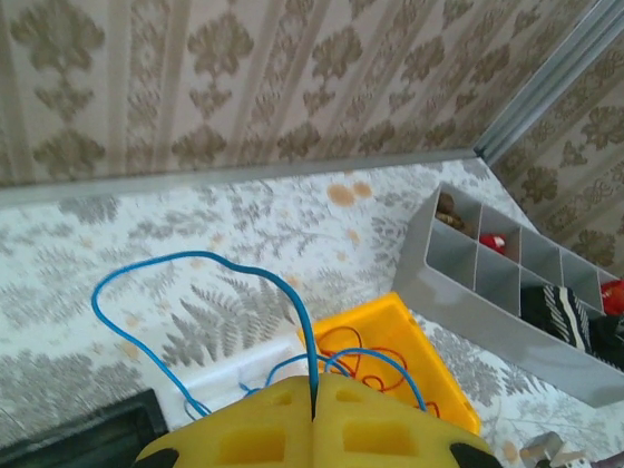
pixel [163, 309] depth (from camera) (centimetres): 42
distance camera to pixel [19, 345] (centimetres): 35
lens-to-pixel [617, 237] distance (centimetres): 68
further back: the floral tabletop located at [33, 294] or pixel [113, 175]: pixel [113, 175]
further back: pixel [210, 223] or pixel [106, 382]: pixel [210, 223]
